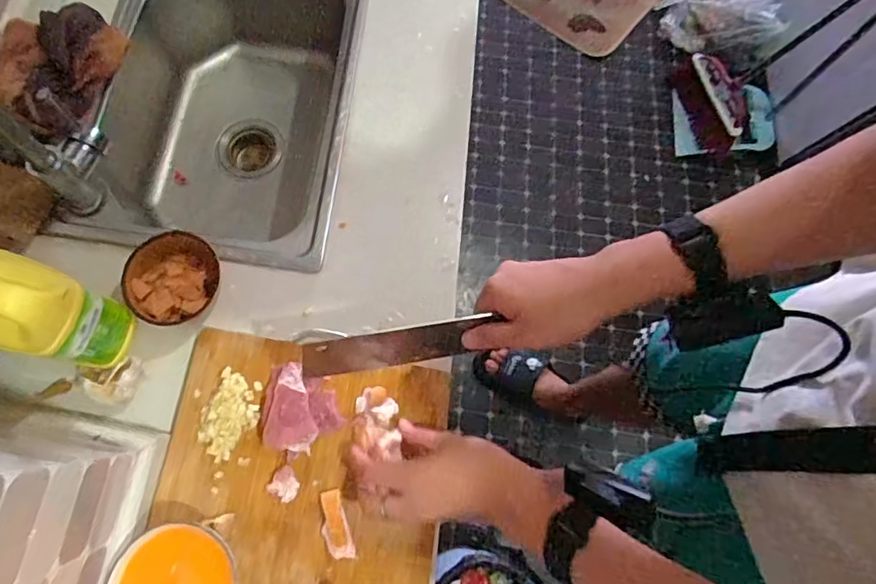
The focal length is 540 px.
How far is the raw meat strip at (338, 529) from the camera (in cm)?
52.4
